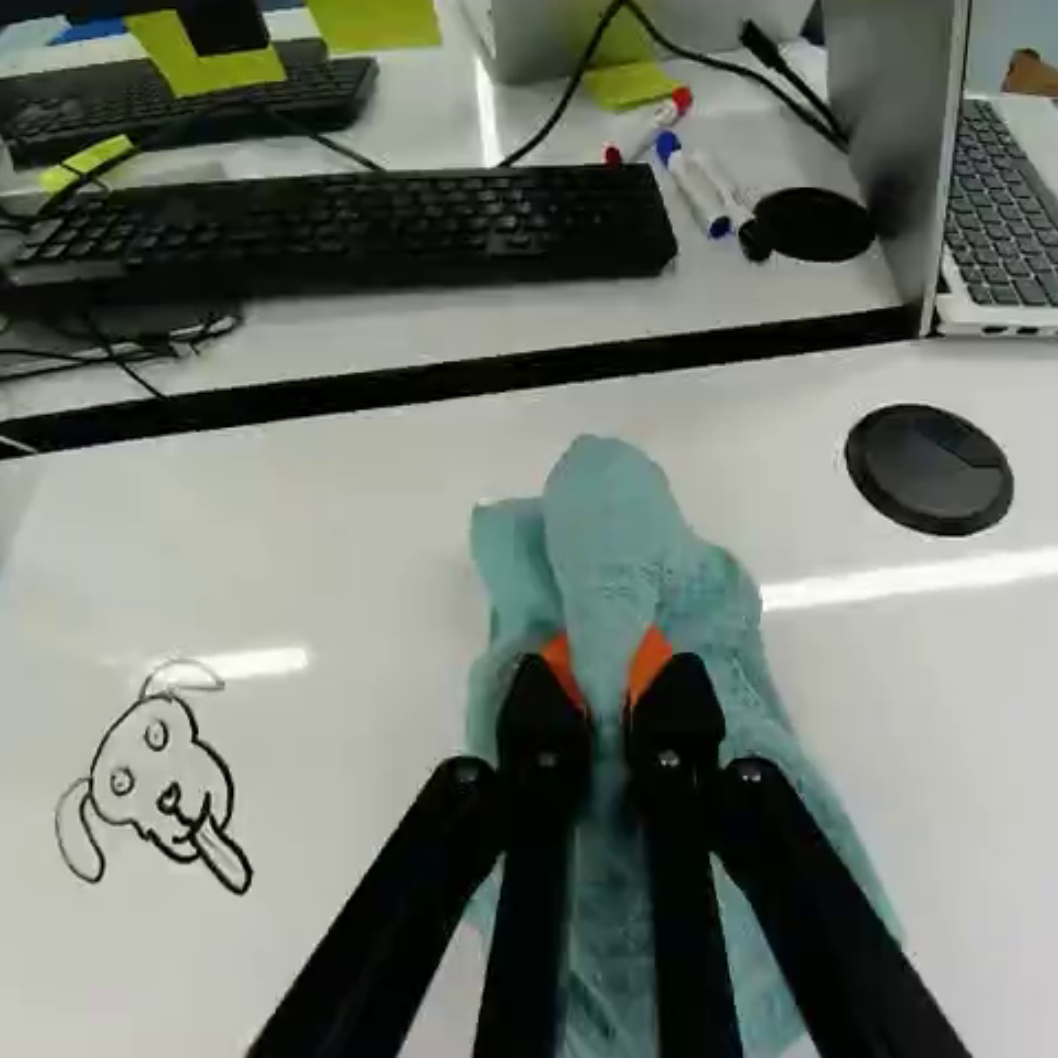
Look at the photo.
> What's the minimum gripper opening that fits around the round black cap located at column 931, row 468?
It's about 9.3 cm across.
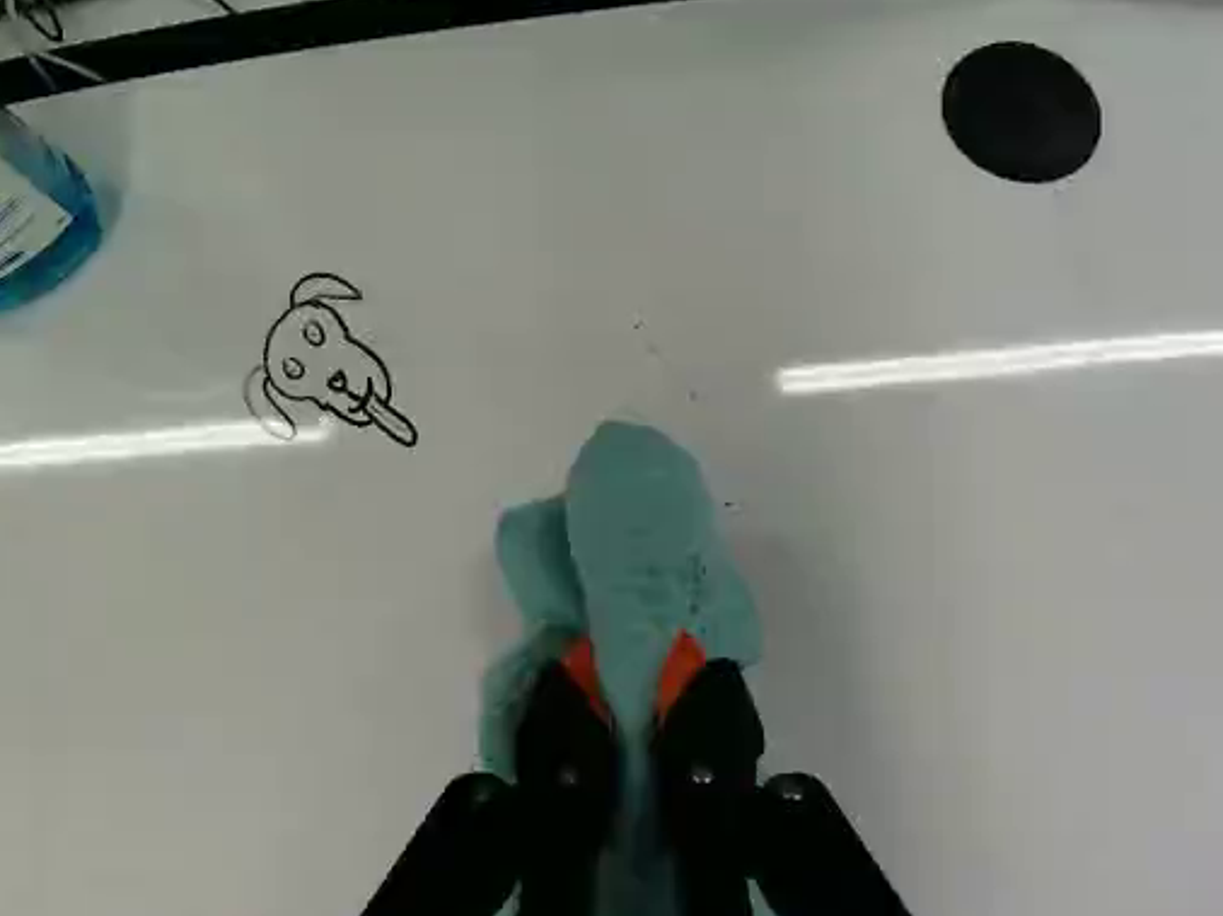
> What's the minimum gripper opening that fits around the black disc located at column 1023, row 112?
It's about 9.2 cm across.
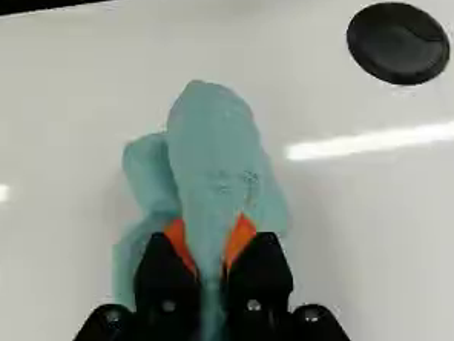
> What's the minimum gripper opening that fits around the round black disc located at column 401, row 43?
It's about 9.3 cm across.
